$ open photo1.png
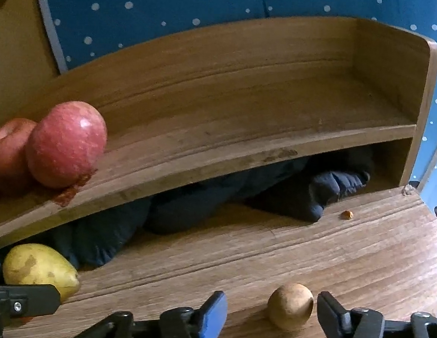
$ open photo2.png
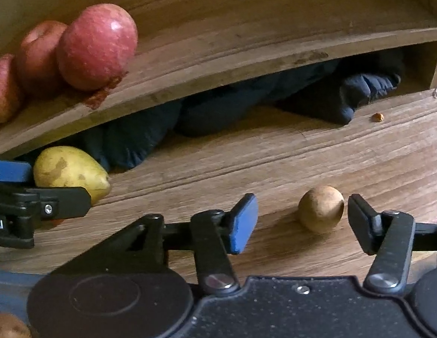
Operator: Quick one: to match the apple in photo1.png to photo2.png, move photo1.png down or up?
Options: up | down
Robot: up
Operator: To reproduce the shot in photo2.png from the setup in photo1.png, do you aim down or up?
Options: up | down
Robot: down
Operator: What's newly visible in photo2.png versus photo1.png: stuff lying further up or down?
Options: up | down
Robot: down
